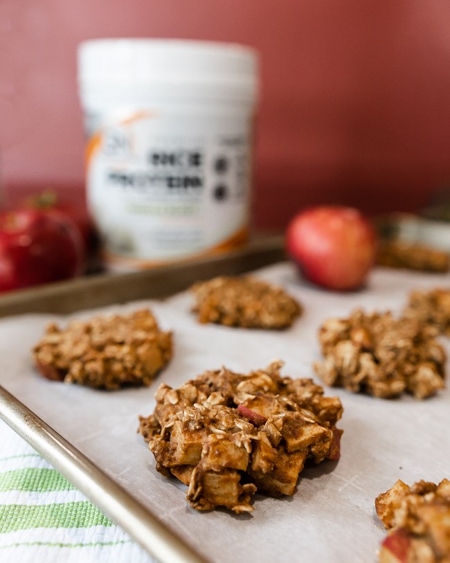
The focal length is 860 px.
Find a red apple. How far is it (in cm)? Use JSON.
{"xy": [332, 246], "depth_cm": 58.6}
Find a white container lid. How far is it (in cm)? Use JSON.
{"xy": [169, 67], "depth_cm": 54.5}
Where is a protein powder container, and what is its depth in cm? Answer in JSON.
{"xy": [167, 147], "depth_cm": 56.0}
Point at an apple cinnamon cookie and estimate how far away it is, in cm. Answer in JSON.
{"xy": [241, 435], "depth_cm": 37.1}
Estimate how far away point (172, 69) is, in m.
0.546
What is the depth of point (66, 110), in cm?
72.9
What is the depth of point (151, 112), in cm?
55.3
